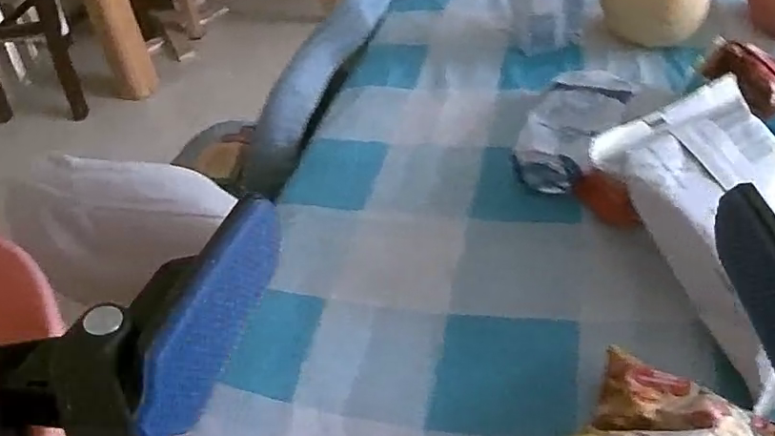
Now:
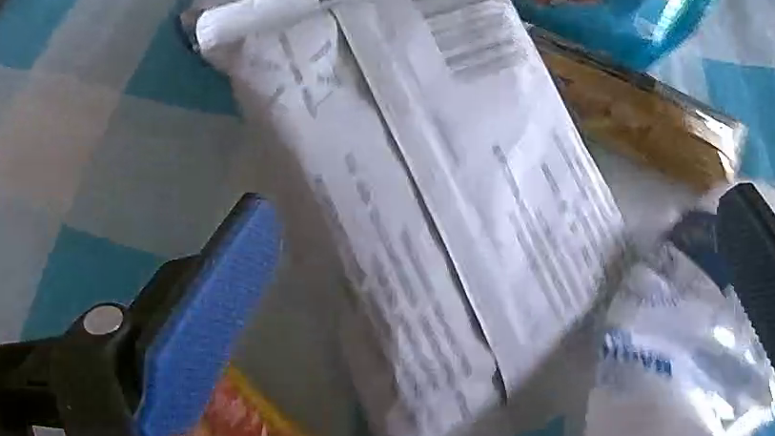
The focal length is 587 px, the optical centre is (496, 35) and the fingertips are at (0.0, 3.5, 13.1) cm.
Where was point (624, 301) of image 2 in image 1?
out of view
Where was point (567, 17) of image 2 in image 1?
out of view
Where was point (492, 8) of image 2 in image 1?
[752, 119]
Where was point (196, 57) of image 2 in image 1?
[528, 186]
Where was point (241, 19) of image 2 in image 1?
[619, 142]
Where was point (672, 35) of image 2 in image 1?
out of view
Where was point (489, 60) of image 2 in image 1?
[761, 149]
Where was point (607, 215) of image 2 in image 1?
out of view
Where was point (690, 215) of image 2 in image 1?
out of view
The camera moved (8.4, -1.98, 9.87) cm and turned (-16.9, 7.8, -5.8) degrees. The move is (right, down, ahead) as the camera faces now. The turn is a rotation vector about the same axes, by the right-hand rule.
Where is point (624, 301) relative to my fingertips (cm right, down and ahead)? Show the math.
Match in image 1: out of view, so can't triangulate
Estimated depth ~ 13.9 cm
Right of the camera ~ 3.3 cm
Down from the camera ~ 6.9 cm
From the fingertips = (right, down, depth) - fingertips = (3.3, 6.9, 13.9) - (0.0, 3.5, 13.1) = (3.3, 3.4, 0.8) cm
Is that point where the fingertips would close? no
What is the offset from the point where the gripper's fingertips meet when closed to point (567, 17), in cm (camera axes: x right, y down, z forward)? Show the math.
Match in image 1: out of view, so can't triangulate
Estimated depth ~ 19.8 cm
Right of the camera = (x - centre x) * depth / focal length = (567 - 496) * 19.8 / 587 = 2.4 cm
Down from the camera = (y - centre y) * depth / focal length = (17 - 35) * 19.8 / 587 = -0.6 cm
From the fingertips = (right, down, depth) - fingertips = (2.4, -0.6, 19.8) - (0.0, 3.5, 13.1) = (2.4, -4.1, 6.7) cm
Is that point where the fingertips would close? no
